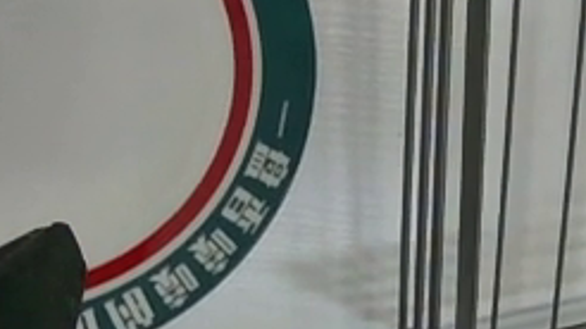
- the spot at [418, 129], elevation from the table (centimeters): 0.0
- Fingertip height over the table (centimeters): 18.9
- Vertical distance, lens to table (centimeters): 31.5
